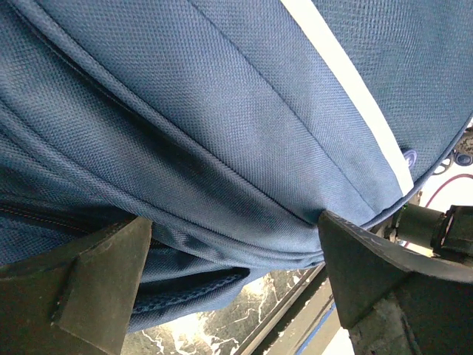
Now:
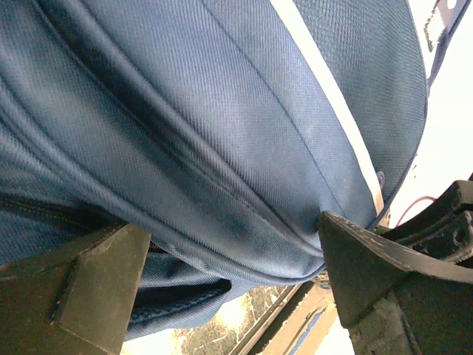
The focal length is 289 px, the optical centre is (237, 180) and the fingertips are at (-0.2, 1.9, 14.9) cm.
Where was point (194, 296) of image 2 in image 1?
[210, 283]
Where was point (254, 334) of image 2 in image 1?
[276, 314]
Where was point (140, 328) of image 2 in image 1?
[157, 317]
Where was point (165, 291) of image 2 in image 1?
[179, 280]
